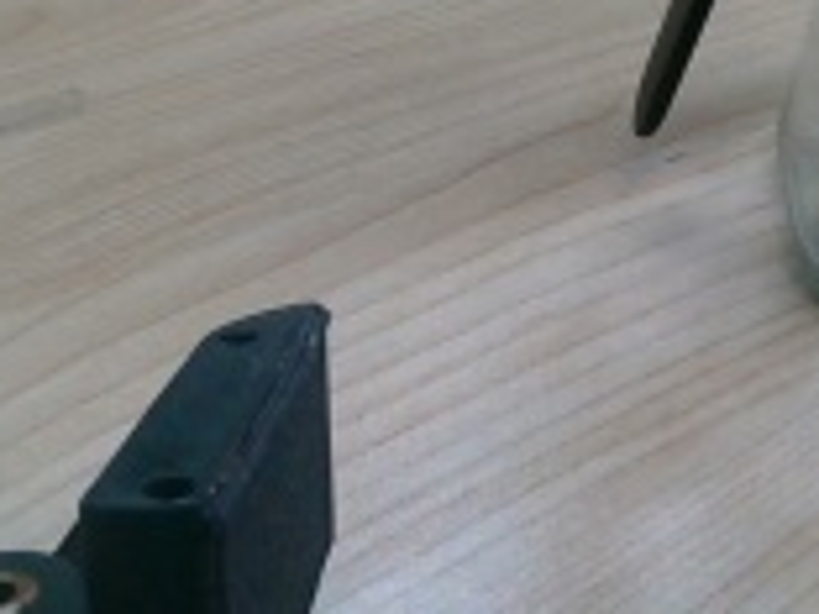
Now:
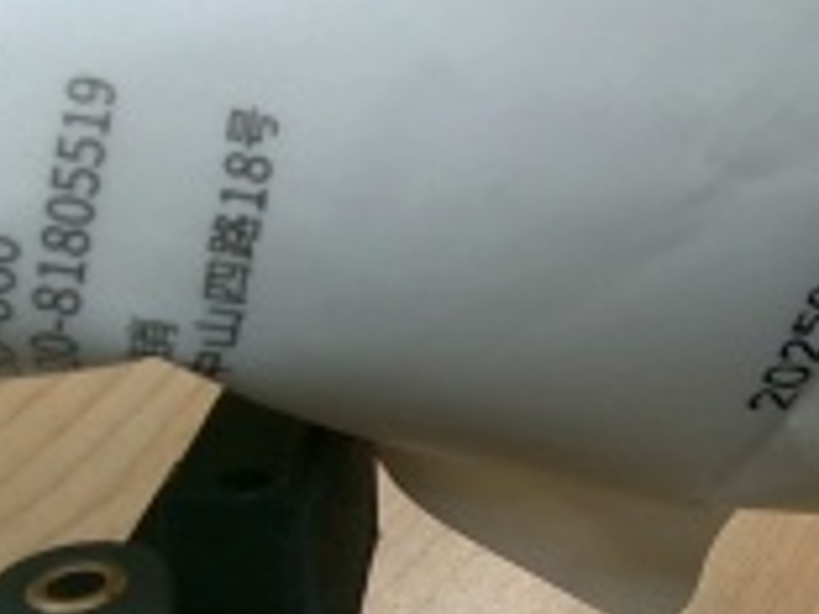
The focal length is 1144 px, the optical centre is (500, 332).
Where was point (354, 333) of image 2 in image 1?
out of view
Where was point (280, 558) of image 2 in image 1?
on the gripper
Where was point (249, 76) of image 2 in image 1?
out of view
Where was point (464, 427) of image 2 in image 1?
out of view
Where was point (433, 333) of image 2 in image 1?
out of view
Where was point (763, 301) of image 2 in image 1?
out of view
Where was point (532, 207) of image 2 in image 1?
out of view
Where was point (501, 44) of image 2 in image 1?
out of view
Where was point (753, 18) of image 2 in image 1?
out of view
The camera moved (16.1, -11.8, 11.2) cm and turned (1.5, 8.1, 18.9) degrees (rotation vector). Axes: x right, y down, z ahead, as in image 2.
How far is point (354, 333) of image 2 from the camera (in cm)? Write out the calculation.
Match in image 1: out of view, so can't triangulate
Estimated depth ≈ 5.6 cm
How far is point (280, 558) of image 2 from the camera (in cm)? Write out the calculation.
Match in image 1: it moves with the camera, so can't triangulate
Estimated depth ≈ 6.5 cm
